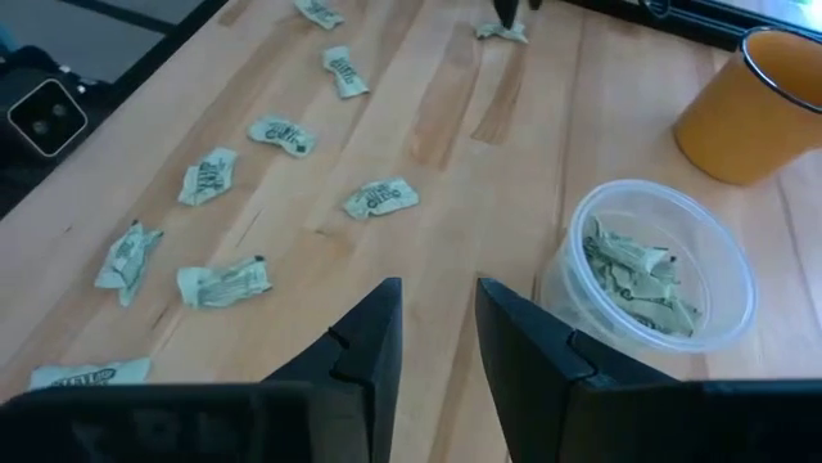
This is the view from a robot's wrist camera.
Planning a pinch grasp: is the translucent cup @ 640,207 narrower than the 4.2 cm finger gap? no
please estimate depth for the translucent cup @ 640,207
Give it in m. 0.266 m.
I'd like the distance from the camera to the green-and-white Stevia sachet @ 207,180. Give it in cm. Somewhere near 31.0 cm.
